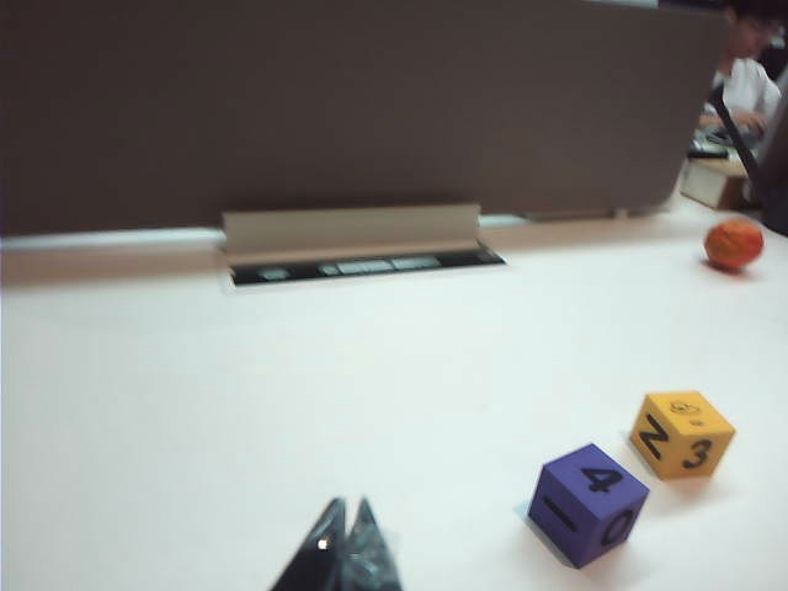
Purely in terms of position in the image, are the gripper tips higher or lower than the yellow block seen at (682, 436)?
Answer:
Lower.
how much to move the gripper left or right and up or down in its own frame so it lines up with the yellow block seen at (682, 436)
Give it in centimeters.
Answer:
Right by 22 cm; down by 22 cm.
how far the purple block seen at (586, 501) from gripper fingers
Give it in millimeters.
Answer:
306 mm.
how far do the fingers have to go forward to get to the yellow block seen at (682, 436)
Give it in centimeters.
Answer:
26 cm.
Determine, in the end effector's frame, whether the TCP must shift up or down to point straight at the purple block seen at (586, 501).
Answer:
Down.
